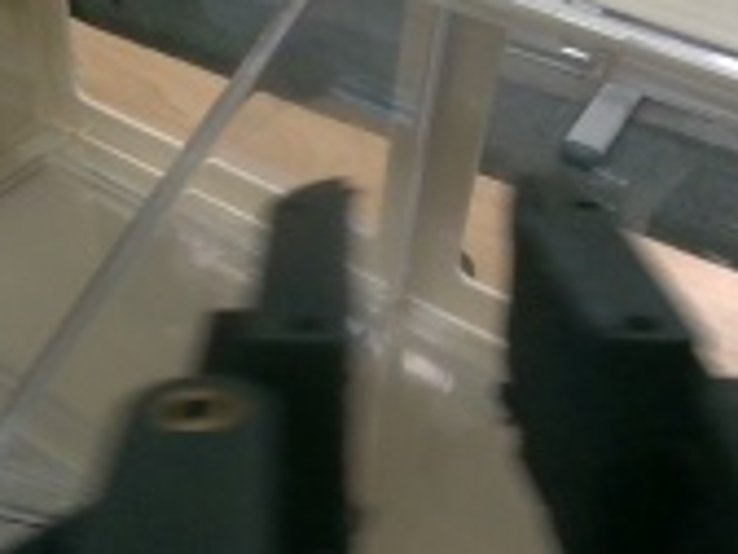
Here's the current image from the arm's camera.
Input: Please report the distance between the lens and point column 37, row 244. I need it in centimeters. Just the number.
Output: 26.5
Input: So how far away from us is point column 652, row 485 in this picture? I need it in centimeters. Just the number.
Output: 8.0
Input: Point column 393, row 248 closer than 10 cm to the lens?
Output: No.
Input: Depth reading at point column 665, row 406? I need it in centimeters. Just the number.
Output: 7.7
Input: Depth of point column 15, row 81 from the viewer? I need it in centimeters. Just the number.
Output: 26.8
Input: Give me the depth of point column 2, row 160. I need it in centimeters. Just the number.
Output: 27.7
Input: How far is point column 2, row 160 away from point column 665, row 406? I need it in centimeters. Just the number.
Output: 24.3
